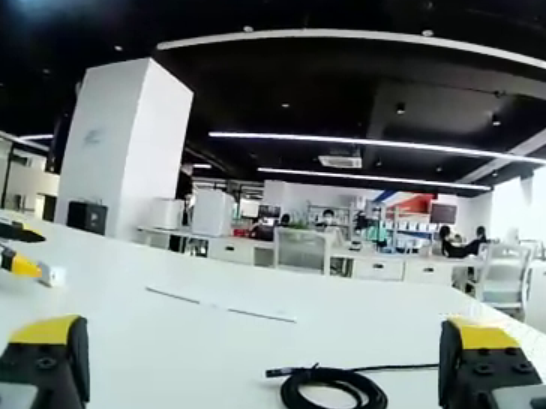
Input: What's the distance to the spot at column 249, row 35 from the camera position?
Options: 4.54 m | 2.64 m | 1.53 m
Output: 2.64 m
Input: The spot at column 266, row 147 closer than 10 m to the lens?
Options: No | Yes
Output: Yes
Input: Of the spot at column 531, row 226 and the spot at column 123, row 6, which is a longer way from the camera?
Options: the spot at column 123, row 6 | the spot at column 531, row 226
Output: the spot at column 531, row 226
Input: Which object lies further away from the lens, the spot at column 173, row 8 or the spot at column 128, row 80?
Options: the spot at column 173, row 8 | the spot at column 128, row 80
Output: the spot at column 128, row 80
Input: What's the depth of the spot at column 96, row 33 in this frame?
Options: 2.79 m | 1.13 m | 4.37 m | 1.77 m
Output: 2.79 m
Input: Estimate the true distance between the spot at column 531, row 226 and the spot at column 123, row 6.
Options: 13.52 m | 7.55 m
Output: 7.55 m
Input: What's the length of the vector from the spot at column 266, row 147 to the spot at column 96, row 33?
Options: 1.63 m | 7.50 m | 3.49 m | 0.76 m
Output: 3.49 m
